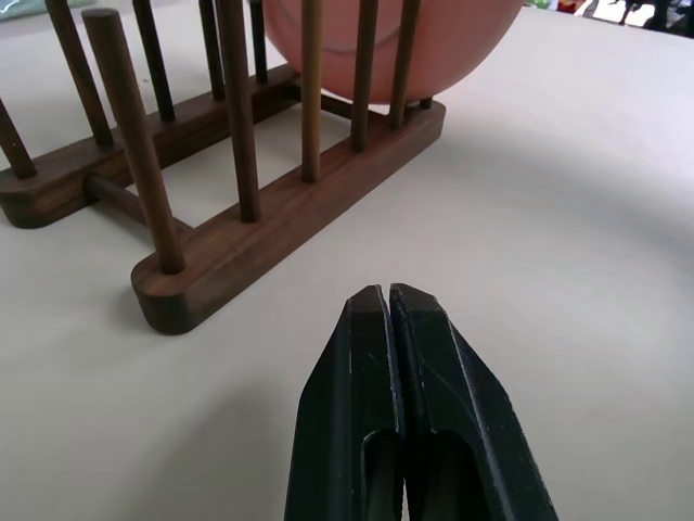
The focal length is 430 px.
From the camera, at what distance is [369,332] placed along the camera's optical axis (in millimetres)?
74

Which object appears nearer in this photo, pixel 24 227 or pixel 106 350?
pixel 106 350

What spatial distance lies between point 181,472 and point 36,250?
0.120m

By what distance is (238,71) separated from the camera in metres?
0.129

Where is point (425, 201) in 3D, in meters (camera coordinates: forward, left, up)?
(0.218, -0.039, 0.031)

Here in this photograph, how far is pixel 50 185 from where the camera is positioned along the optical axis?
17.8 centimetres

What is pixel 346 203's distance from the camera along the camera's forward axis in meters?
0.205

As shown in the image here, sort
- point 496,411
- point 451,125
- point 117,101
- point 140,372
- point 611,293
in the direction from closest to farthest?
1. point 496,411
2. point 117,101
3. point 140,372
4. point 611,293
5. point 451,125

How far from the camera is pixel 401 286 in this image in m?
0.093

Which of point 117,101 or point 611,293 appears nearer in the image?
point 117,101

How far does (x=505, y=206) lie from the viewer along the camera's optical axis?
0.715ft

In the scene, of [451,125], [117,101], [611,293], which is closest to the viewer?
[117,101]

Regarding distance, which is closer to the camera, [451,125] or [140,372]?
[140,372]

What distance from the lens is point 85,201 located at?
0.193m

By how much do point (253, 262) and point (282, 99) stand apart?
0.159m

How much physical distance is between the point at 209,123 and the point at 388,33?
0.108 meters

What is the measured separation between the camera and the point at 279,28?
9.77 inches

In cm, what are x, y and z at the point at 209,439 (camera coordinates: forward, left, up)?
(11.9, 3.9, -5.0)

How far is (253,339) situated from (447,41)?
6.65 inches

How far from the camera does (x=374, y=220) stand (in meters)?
0.203

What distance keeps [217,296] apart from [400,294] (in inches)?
3.38

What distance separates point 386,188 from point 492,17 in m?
0.095

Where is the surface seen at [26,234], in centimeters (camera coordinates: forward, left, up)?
(17.8, 13.7, 1.1)
